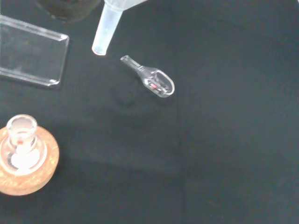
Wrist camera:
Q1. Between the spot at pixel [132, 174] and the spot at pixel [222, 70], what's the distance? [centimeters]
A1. Around 32.1 cm.

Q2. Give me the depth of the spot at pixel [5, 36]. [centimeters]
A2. Around 42.6 cm.

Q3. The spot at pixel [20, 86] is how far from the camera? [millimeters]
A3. Around 398 mm.

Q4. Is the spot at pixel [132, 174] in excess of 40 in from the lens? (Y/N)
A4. N.

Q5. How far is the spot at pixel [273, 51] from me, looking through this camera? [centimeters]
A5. Around 72.4 cm.

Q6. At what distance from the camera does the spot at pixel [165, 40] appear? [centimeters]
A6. Around 57.3 cm.

